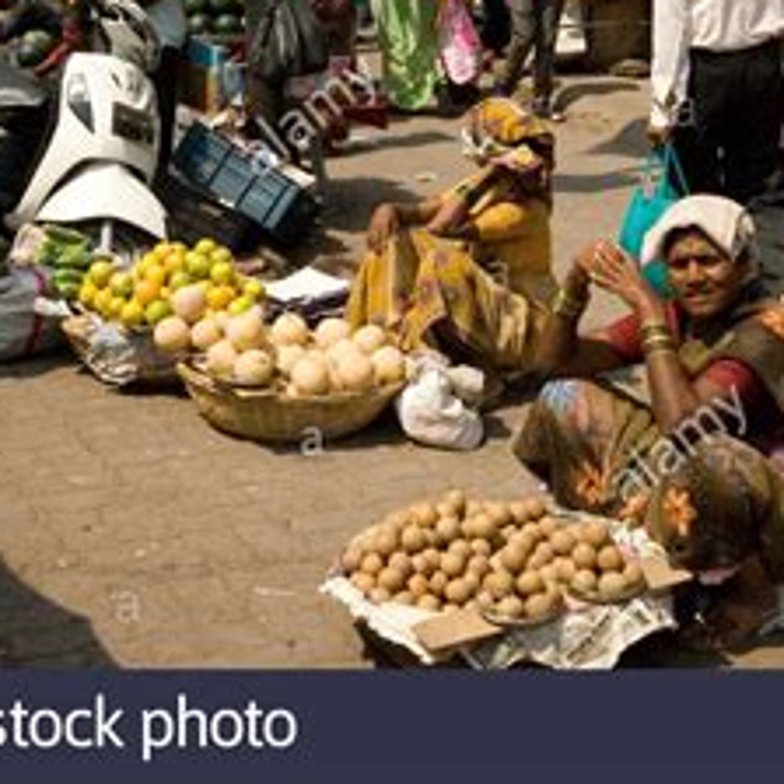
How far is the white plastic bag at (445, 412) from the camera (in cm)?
548.4
